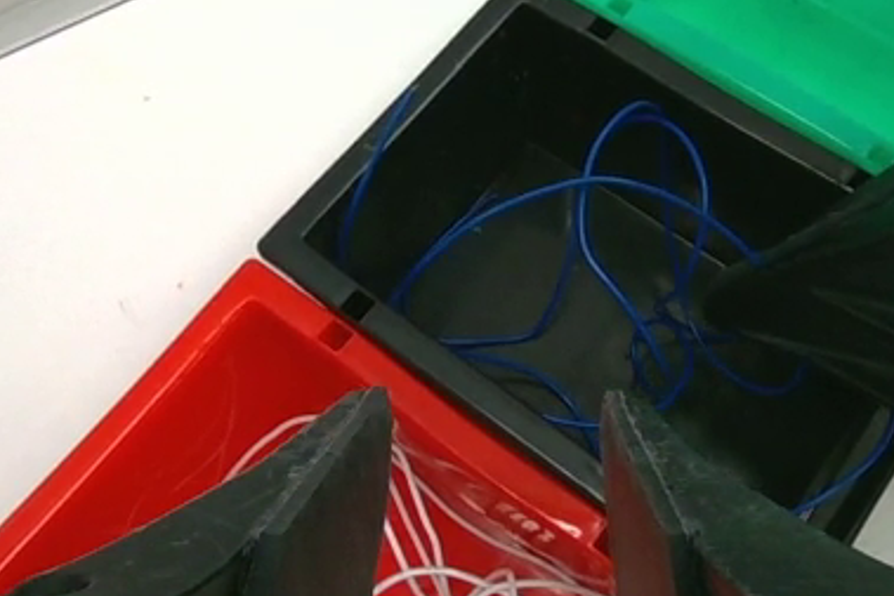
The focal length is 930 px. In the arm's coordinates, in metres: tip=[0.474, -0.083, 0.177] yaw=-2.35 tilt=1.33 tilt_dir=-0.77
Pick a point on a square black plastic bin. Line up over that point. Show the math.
Square black plastic bin: at (510, 104)
Going straight down, the gripper lands at: (524, 520)
Error right in the picture ~ -0.006 m
Error up in the picture ~ 0.146 m
Picture right, in the arm's axes = (cos(yaw), sin(yaw)) = (cos(-2.35), sin(-2.35)) = (-0.703, -0.711)
Picture up, in the arm's axes = (-sin(yaw), cos(yaw)) = (0.711, -0.703)
Move = error right * picture right + error up * picture up = -0.006 * (-0.703, -0.711) + 0.146 * (0.711, -0.703) = (0.108, -0.098) m
Goal = tip + move = (0.474, -0.083) + (0.108, -0.098) = (0.582, -0.181) m
Distance to move = sqrt(0.108**2 + (-0.098)**2) = 0.146 m
Lined up to begin with (within 0.02 m)? 0.146 >= 0.02, so no
